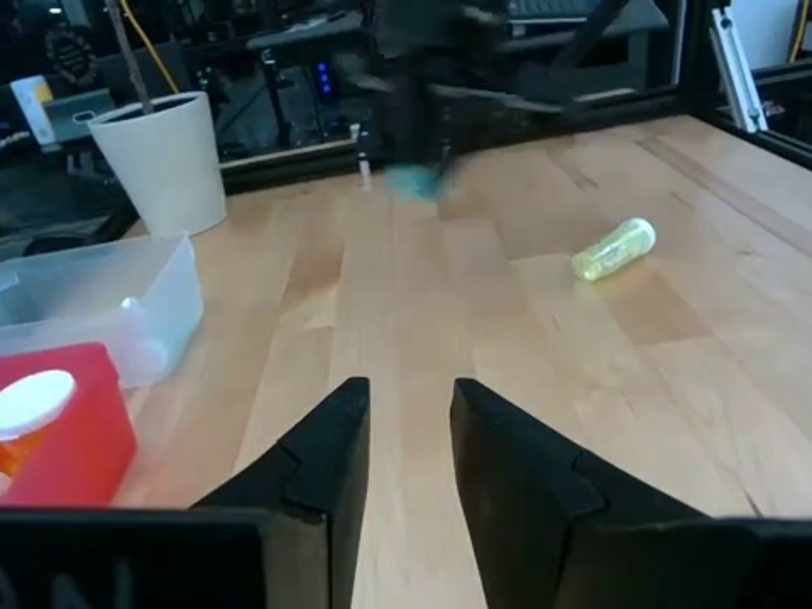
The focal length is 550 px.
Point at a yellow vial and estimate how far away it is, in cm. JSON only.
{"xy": [630, 242], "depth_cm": 37.4}
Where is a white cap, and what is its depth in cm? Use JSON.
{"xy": [27, 405], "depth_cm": 26.0}
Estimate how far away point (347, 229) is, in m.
0.531
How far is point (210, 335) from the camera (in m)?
0.409
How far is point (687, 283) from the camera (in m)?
0.348
